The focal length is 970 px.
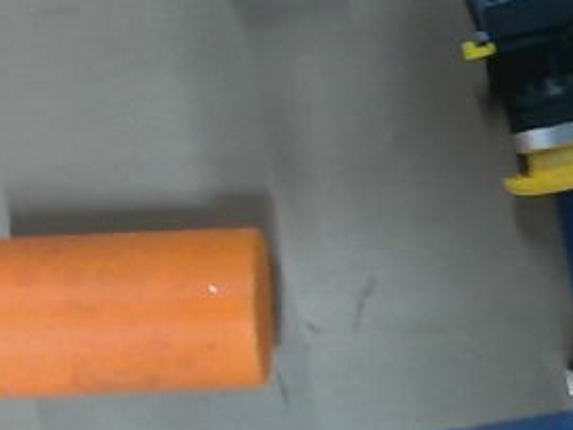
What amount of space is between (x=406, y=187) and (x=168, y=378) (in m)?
0.091

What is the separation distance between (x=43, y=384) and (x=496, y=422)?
0.137 metres

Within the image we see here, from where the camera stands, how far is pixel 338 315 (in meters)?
0.303

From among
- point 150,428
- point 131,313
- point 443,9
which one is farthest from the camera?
point 150,428

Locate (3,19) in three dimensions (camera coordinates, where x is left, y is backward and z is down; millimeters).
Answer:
(85, -299, -59)

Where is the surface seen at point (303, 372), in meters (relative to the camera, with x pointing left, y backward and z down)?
(-0.005, -0.306, 0.049)

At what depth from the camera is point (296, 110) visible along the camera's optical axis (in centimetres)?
29.6

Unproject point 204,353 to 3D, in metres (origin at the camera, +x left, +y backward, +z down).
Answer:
(0.022, -0.262, 0.037)

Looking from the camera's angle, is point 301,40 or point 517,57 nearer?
point 517,57

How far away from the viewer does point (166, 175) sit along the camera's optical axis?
0.301 meters

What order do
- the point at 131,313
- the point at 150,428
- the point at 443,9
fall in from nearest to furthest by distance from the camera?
the point at 131,313, the point at 443,9, the point at 150,428

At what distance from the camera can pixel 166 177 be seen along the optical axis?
11.87 inches

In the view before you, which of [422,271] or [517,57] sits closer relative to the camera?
[517,57]

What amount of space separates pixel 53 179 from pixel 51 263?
0.138 feet

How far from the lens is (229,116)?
0.298 m

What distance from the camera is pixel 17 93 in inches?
11.88

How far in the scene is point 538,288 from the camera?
29.7 cm

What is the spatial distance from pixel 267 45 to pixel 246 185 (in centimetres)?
4.3

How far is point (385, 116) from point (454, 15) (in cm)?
3.7

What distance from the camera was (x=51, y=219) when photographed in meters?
0.306

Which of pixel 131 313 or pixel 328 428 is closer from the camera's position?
pixel 131 313

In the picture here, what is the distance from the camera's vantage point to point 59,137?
0.992 ft

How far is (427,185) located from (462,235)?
0.063 feet
